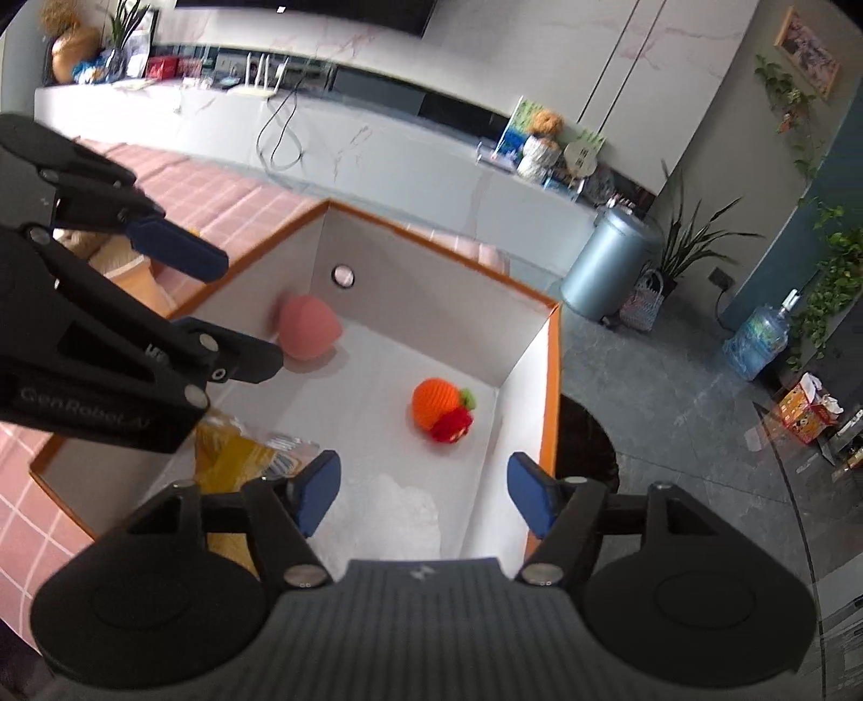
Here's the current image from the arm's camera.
What's the minimum gripper opening that fits around the pink soft ball, in m? A rough figure will do. Tell me briefly.
=> roughly 0.05 m
Looking at this photo, is the orange crocheted fruit or the yellow packet farther from where the picture was taken? Tell me briefly.
=> The orange crocheted fruit, I'd say.
Distance of the pink soft ball from the lens, in m? A rough figure will do. Tell me briefly.
=> Around 0.31 m.
